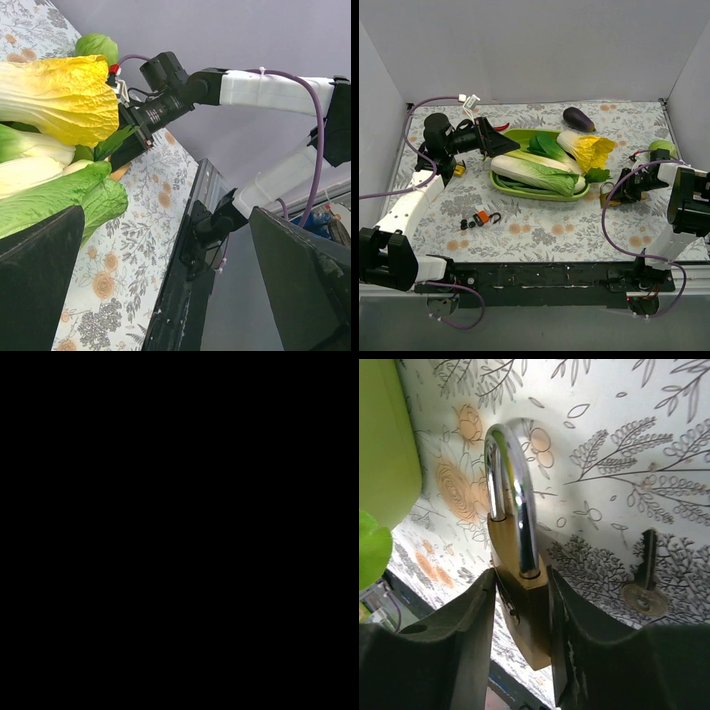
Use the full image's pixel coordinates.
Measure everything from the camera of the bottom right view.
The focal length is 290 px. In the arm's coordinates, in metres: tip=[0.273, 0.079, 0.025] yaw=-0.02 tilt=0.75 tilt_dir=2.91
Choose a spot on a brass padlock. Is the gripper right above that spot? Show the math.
Brass padlock: at (523, 611)
Spot straight below the gripper: (540, 559)
Gap right in the picture ≈ 0.021 m (as if seen from straight overhead; perspective puts the point's pixel left of the landing spot)
Gap up in the picture ≈ 0.010 m (as if seen from straight overhead; perspective puts the point's pixel below the landing spot)
Picture right, in the arm's axes = (cos(yaw), sin(yaw)) = (cos(-0.02), sin(-0.02)) = (1.000, -0.020)
Picture up, in the arm's axes = (-sin(yaw), cos(yaw)) = (0.020, 1.000)
Move = gap right × picture right + gap up × picture up = 0.021 × (1.000, -0.020) + 0.010 × (0.020, 1.000) = (0.021, 0.010) m
New position = tip + move = (0.273, 0.079) + (0.021, 0.010) = (0.294, 0.089) m
Length of the move = √(0.021² + 0.010²) = 0.023 m
Lined up (within 0.02 m)? 0.023 ≥ 0.02, so no
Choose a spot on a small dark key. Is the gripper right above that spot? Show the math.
Small dark key: at (643, 582)
Spot straight below the gripper: (540, 559)
Gap right in the picture ≈ 0.054 m
Gap up in the picture ≈ 0.023 m (as if seen from straight overhead; perspective puts the point's pixel below the landing spot)
Picture right, in the arm's axes = (cos(yaw), sin(yaw)) = (cos(-0.02), sin(-0.02)) = (1.000, -0.020)
Picture up, in the arm's axes = (-sin(yaw), cos(yaw)) = (0.020, 1.000)
Move = gap right × picture right + gap up × picture up = 0.054 × (1.000, -0.020) + 0.023 × (0.020, 1.000) = (0.054, 0.022) m
New position = tip + move = (0.273, 0.079) + (0.054, 0.022) = (0.327, 0.101) m
Length of the move = √(0.054² + 0.022²) = 0.058 m
Lined up (within 0.02 m)? 0.058 ≥ 0.02, so no
